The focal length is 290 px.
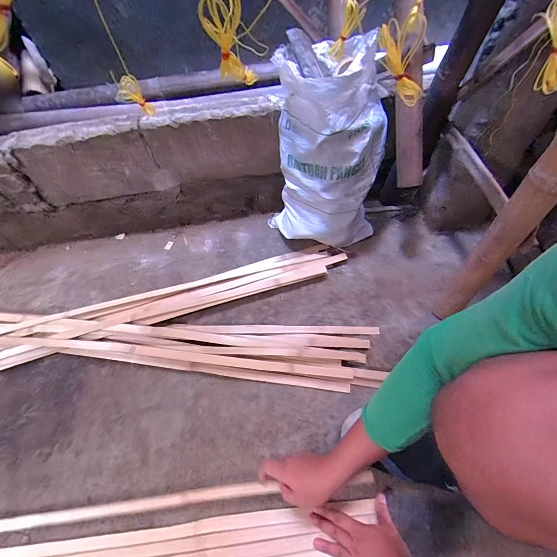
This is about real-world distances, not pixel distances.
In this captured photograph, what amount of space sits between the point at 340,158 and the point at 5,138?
32.32 inches

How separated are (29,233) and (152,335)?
23.15 inches

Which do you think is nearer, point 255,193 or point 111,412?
point 111,412

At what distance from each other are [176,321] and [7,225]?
63.5cm

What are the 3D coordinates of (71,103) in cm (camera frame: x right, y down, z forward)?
(-59.4, -50.4, 83.6)

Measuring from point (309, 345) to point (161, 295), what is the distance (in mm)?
428

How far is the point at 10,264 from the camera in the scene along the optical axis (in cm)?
95.3

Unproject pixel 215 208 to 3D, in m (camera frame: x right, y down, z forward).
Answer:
(-0.209, -0.230, 0.958)

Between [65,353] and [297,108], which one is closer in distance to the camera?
[297,108]

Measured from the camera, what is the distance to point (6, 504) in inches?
23.45

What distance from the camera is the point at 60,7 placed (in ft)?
2.536

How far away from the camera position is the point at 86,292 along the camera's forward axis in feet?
2.860

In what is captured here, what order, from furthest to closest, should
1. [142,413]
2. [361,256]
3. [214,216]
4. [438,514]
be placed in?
1. [214,216]
2. [361,256]
3. [142,413]
4. [438,514]

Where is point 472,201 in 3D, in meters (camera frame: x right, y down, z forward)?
(0.566, -0.223, 0.847)

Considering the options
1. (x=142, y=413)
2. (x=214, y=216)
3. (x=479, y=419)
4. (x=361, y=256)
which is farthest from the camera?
(x=214, y=216)

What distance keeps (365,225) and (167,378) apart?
0.727 meters

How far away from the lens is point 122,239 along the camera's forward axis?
0.968 meters

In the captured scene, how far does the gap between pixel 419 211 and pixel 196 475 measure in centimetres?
95.9

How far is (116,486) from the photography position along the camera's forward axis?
607 mm

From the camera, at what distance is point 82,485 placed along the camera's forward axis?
60.9 cm

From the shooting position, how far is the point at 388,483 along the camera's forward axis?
56.9 centimetres

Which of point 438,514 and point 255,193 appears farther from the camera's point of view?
point 255,193

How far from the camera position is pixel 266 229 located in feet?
3.202
